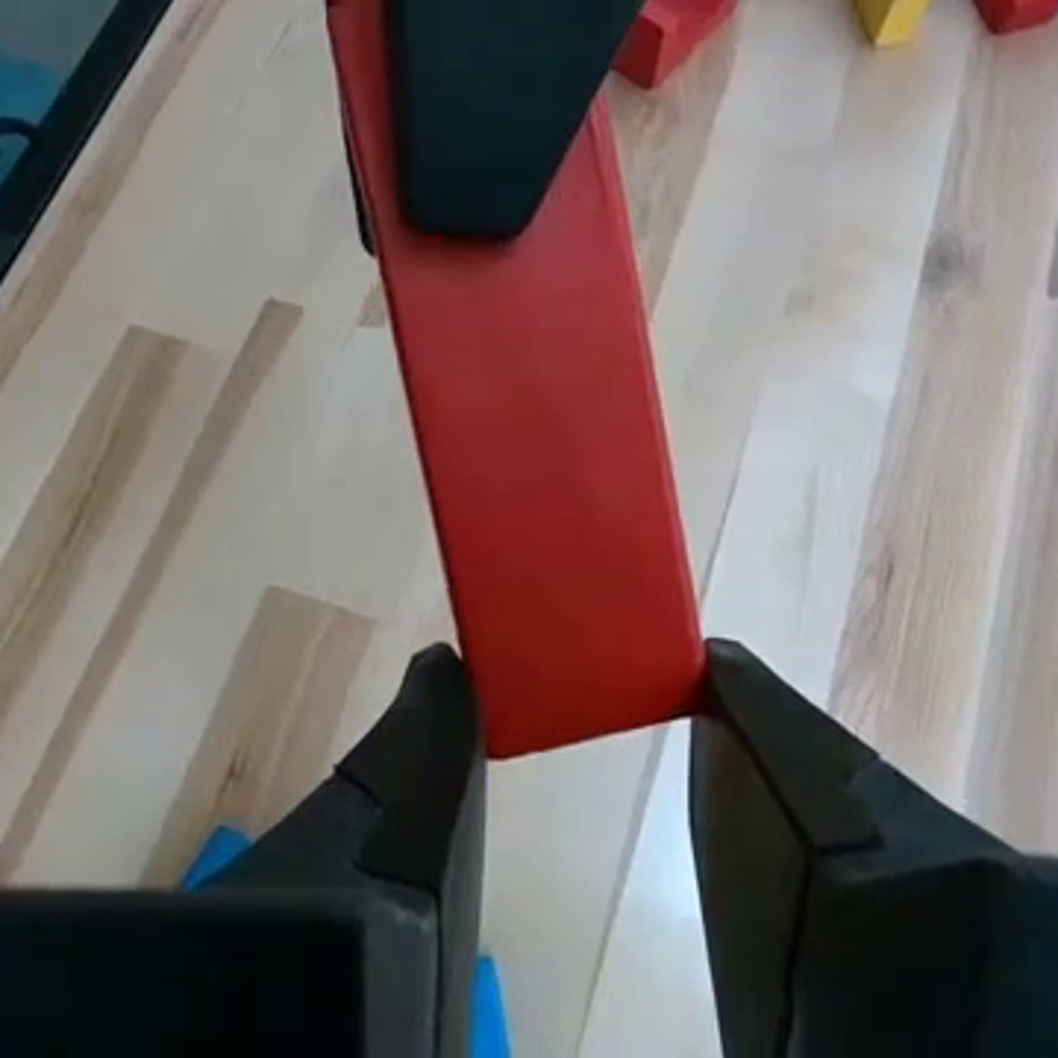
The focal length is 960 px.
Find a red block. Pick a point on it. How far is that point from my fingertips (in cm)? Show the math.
Where the fingertips would meet: at (554, 699), depth ~ 10.9 cm
Red block: at (518, 312), depth ~ 8.9 cm
Ahead = object depth - fingertip depth = 8.9 - 10.9 = -2.0 cm
Right of the fingertips ~ -0.5 cm
Down from the fingertips ~ -3.9 cm
Total distance = sqrt(ahead**2 + right**2 + down**2) = sqrt((-2.0)**2 + (-0.5)**2 + (-3.9)**2) = 4.4 cm
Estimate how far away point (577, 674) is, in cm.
9.6
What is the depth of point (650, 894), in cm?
27.3
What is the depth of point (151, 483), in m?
0.32
